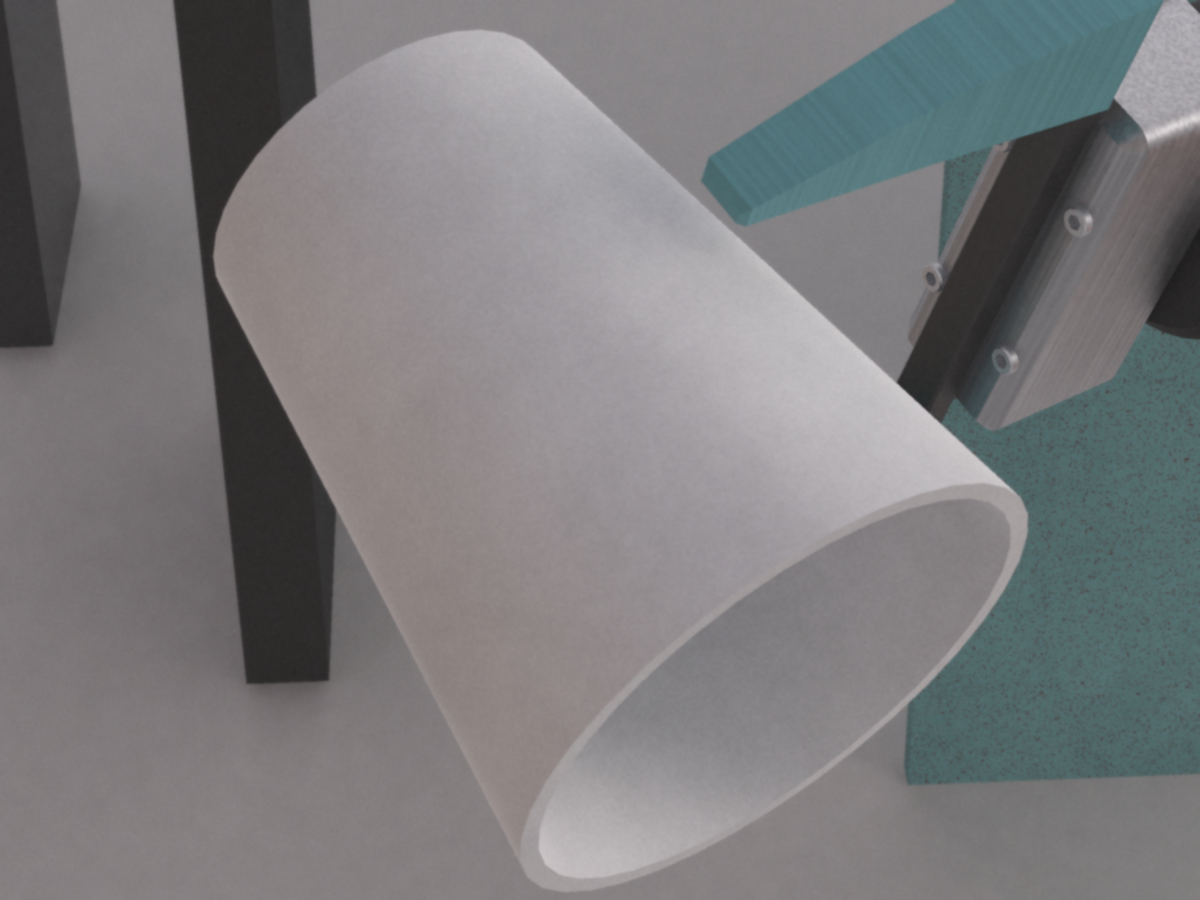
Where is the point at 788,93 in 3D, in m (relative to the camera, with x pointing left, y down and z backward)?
(-0.168, -0.318, -2.697)

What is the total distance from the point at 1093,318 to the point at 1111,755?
151.8 centimetres

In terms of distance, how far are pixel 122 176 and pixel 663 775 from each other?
220.3cm

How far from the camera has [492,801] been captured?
1.347 feet

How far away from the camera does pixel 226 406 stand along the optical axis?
192.1cm

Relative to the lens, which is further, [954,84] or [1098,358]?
[1098,358]

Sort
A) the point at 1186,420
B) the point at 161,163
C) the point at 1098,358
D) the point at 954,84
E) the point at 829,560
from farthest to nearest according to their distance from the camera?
the point at 161,163, the point at 1186,420, the point at 1098,358, the point at 829,560, the point at 954,84

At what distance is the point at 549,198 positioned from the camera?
0.418 m

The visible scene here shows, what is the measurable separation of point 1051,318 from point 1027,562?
1.404m

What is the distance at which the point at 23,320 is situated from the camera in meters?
2.372

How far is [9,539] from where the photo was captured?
2.197 m

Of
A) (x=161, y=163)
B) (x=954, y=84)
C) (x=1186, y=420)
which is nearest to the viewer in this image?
(x=954, y=84)

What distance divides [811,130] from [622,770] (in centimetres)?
10.1

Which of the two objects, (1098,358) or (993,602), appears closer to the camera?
(993,602)

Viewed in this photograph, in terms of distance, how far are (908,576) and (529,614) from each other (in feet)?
0.257

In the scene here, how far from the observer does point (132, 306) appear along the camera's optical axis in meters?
2.436

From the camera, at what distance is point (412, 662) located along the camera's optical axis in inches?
82.00

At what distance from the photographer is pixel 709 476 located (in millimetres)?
389

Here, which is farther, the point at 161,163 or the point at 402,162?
the point at 161,163

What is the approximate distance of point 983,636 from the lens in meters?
1.905

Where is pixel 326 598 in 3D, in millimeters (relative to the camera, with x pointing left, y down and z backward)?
(187, 101, -2063)

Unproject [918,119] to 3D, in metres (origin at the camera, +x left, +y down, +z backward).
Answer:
(-0.044, -0.045, -0.415)

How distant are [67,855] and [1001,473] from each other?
0.642 meters
